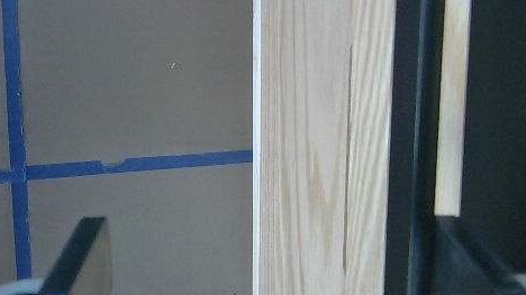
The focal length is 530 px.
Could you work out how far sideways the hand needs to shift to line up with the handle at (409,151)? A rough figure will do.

4 cm to the right

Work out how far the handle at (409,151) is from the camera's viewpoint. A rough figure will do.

14 cm

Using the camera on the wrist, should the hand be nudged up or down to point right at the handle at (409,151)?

up

